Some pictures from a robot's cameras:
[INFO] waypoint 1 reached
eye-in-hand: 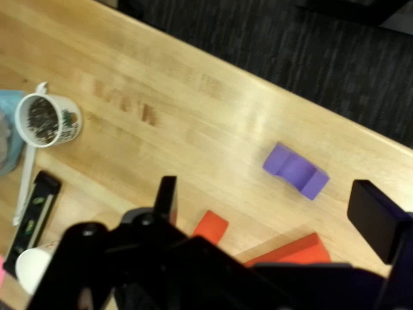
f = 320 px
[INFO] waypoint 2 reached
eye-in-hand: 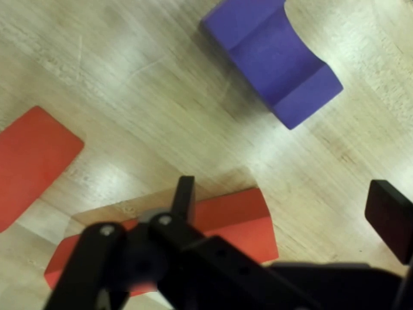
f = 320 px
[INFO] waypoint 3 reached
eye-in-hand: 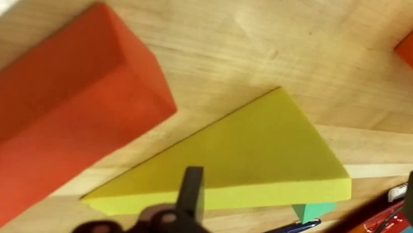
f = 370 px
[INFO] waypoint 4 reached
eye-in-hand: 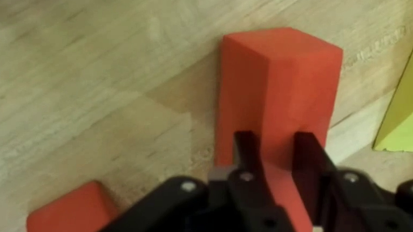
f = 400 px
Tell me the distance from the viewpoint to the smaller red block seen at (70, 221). 18 centimetres.
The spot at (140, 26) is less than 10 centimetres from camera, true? No.
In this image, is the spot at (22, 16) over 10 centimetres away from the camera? Yes.
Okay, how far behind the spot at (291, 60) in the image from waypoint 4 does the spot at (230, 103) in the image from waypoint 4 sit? 3 centimetres.
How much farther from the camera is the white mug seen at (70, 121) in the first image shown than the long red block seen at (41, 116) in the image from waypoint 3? 34 centimetres.
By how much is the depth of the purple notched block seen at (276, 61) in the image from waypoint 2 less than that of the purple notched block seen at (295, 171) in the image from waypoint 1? 24 centimetres.
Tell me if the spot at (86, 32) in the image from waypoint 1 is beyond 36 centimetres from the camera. Yes.
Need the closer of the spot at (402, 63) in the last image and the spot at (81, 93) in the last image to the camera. The spot at (81, 93) in the last image.
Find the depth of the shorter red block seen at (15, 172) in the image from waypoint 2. 18 centimetres.
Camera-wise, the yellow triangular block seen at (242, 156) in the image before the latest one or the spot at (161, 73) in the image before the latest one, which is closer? The spot at (161, 73) in the image before the latest one.
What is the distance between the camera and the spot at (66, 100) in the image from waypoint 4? 17 centimetres.
